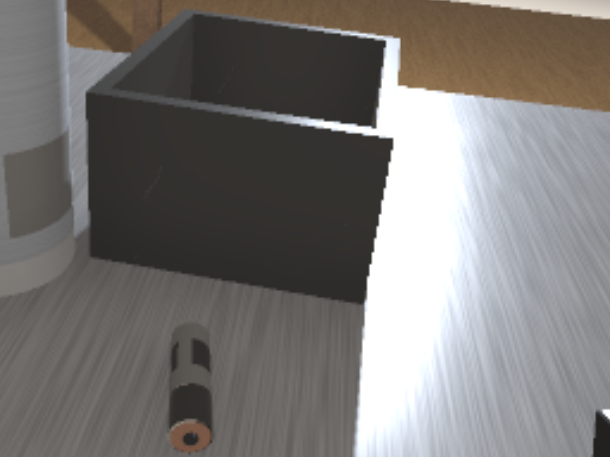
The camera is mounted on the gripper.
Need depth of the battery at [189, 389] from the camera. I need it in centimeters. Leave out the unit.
24.4
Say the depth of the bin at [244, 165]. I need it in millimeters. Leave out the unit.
297
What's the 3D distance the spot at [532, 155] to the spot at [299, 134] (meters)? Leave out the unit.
0.253
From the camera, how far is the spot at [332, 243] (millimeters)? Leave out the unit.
309
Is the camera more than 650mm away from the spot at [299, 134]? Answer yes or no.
no
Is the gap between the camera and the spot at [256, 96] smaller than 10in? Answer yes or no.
no
